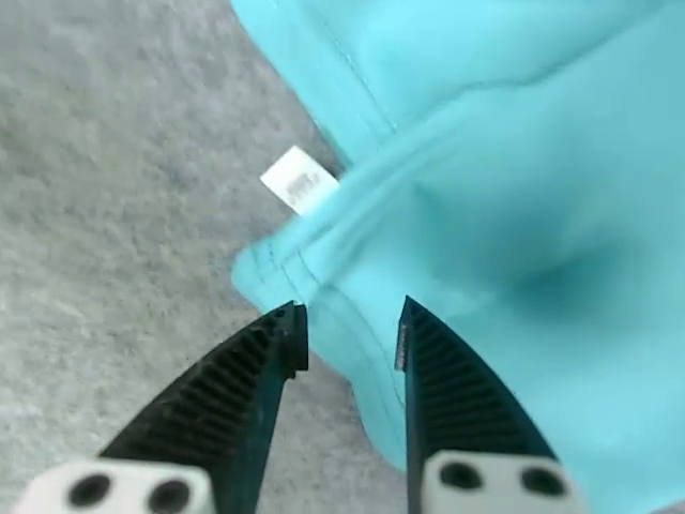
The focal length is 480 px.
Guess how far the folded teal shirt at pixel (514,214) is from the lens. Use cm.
15.2 centimeters from the camera.

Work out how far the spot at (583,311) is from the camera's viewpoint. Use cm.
Estimated at 16.0 centimeters.

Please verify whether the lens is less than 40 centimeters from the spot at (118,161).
yes

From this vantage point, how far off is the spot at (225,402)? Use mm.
Approximately 95 millimeters.

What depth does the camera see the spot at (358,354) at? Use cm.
Looks like 17.0 centimeters.

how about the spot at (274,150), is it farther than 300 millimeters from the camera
no

